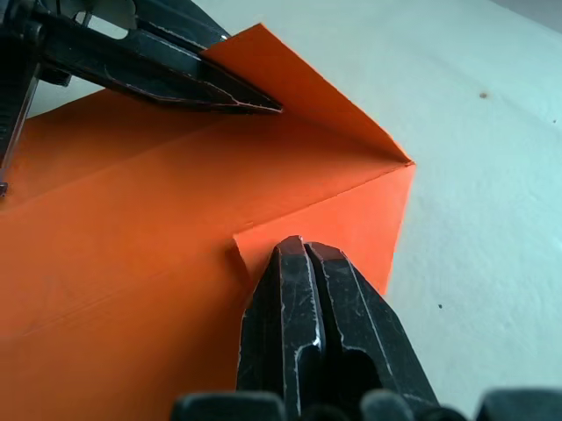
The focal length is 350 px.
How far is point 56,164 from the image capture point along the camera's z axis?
12.2 cm

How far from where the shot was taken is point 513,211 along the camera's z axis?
121mm

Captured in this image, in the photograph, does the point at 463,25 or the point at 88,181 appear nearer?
the point at 88,181

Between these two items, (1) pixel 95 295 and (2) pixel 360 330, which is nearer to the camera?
(2) pixel 360 330

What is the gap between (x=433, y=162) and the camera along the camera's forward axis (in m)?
0.13

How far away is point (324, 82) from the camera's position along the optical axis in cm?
10.5

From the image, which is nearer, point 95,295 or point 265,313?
point 265,313

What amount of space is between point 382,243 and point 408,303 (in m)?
0.02

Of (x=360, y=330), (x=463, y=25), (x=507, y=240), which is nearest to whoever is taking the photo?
(x=360, y=330)

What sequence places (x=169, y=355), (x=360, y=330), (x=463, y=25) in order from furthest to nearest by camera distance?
(x=463, y=25) > (x=169, y=355) > (x=360, y=330)

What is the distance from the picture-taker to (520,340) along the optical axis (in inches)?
3.98

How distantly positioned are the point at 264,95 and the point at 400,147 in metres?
0.05

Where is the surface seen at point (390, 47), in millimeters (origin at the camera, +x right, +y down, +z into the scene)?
(52, -76, 161)

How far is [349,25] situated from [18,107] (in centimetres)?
14.5

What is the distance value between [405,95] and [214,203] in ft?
0.31

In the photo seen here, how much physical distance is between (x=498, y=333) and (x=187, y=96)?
0.12 metres

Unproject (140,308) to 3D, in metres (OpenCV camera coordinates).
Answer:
(-0.041, 0.029, 0.101)

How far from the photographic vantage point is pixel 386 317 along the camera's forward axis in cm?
6.7

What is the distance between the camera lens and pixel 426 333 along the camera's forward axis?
0.10 m

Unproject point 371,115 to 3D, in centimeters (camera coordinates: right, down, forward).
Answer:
(3.7, -3.8, 14.0)

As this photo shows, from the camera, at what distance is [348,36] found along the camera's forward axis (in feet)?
0.54

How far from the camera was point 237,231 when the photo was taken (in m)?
0.11

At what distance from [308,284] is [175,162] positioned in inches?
2.99
